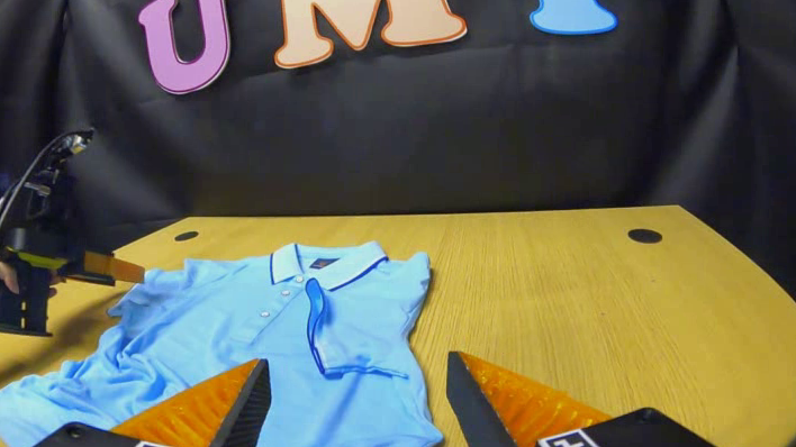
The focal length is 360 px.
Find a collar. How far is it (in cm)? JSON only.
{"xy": [292, 260], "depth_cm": 50.0}
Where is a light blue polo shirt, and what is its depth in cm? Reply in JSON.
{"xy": [313, 308], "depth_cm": 36.3}
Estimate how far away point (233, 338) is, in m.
0.339
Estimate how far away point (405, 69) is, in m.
0.598
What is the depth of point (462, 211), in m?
0.666
